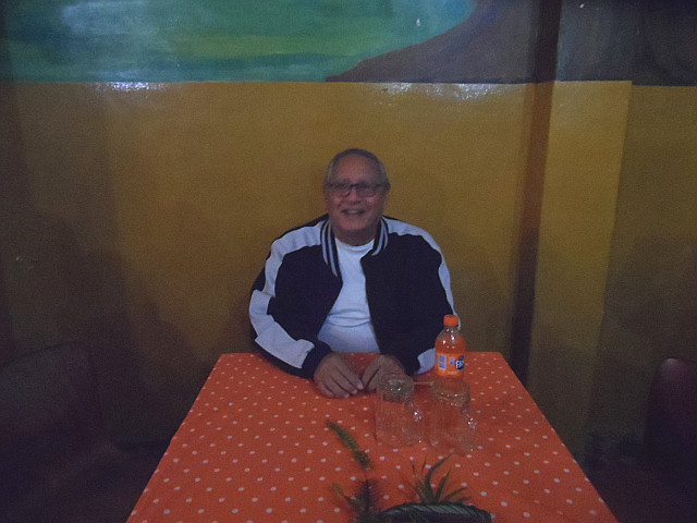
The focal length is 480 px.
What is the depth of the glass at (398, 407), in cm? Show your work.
Edges: (398, 376), (398, 447)
True span ≈ 13.5 cm
Apparent span = 447 − 376 = 71 px
Depth = focal length × true span ÷ apparent span = 480 × 13.5 ÷ 71 = 91.3 cm
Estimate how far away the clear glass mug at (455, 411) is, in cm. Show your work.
Edges: (452, 378), (452, 453)
True span ≈ 13.7 cm
Apparent span = 453 − 378 = 75 px
Depth = focal length × true span ÷ apparent span = 480 × 13.7 ÷ 75 = 87.7 cm
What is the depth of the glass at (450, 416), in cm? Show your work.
Edges: (454, 378), (450, 453)
True span ≈ 13.6 cm
Apparent span = √((454 − 450)² + (453 − 378)²) = 75 px
Depth = focal length × true span ÷ apparent span = 480 × 13.6 ÷ 75 = 87.0 cm
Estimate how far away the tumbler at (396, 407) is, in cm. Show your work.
Edges: (399, 376), (399, 447)
True span ≈ 13.5 cm
Apparent span = 447 − 376 = 71 px
Depth = focal length × true span ÷ apparent span = 480 × 13.5 ÷ 71 = 91.3 cm
